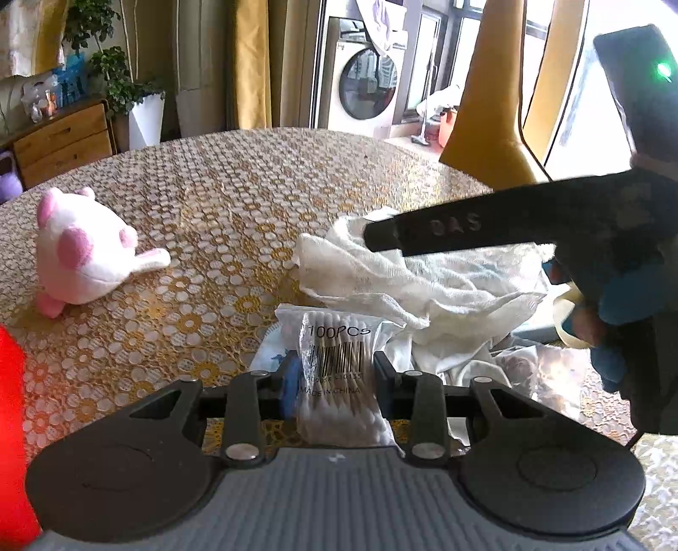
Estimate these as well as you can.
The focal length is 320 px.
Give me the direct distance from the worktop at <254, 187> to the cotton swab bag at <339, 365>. 0.303m
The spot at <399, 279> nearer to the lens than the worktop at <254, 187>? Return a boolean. true
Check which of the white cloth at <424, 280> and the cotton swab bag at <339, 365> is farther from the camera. the white cloth
